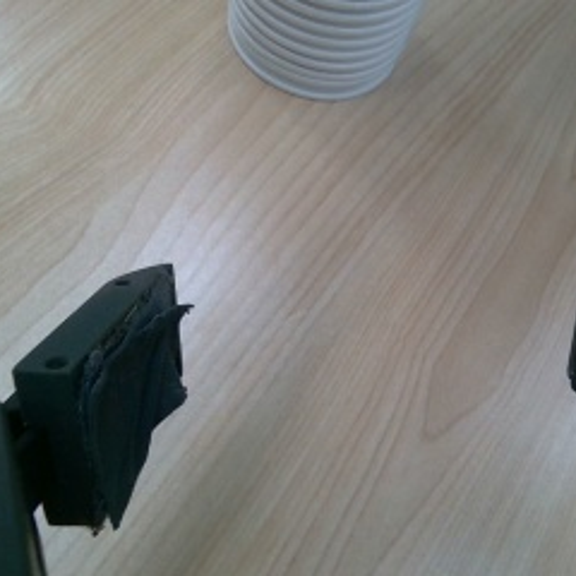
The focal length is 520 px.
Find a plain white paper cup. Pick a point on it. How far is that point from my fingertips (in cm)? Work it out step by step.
Where the fingertips would meet: at (368, 323), depth: about 11.4 cm
Plain white paper cup: at (322, 46), depth: about 18.2 cm
Forward = object depth - fingertip depth = 18.2 - 11.4 = 6.8 cm
Right of the fingertips: about -1.0 cm
Down from the fingertips: about -9.2 cm
Total distance = sqrt(forward^2 + right^2 + down^2) = sqrt(6.8^2 + (-1.0)^2 + (-9.2)^2) = 11.5 cm
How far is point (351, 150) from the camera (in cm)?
19.9
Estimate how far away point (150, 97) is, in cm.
19.0
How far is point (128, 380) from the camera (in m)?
0.067
